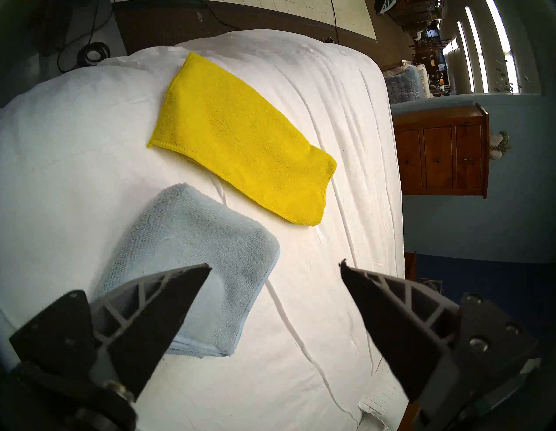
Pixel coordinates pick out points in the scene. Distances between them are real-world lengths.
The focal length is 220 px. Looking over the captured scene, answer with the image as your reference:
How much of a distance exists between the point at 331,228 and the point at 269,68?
0.301m

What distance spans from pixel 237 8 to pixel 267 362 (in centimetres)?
173.8

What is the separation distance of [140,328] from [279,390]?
1.122 ft

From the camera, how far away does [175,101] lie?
0.176 metres

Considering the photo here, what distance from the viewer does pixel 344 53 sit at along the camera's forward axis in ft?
1.776

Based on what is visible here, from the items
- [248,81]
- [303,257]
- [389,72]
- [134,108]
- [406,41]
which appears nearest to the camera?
[134,108]

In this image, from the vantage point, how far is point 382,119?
67.5 cm

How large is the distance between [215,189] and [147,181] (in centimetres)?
6.7

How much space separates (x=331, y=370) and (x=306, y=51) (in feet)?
2.271

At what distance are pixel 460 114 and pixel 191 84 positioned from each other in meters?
1.870

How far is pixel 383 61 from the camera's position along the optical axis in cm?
367.7

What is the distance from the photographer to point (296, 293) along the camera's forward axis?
330mm

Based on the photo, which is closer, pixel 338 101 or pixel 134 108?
pixel 134 108

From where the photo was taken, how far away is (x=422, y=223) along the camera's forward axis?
2.185 meters

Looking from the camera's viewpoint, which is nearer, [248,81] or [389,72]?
[248,81]

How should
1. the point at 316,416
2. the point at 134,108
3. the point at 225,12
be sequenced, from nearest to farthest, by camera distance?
1. the point at 134,108
2. the point at 316,416
3. the point at 225,12

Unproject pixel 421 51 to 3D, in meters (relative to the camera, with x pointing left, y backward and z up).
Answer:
(-4.066, -4.918, 4.593)

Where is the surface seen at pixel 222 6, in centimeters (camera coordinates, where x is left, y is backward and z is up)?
(32.5, -102.8, 123.8)

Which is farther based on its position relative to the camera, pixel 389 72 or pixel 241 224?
pixel 389 72

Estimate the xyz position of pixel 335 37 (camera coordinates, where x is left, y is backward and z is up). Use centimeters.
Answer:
(-65.3, -211.1, 199.7)

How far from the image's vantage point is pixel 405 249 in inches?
97.80

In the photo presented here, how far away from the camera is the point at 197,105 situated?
19.4 centimetres

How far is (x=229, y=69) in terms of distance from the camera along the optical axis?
0.866ft
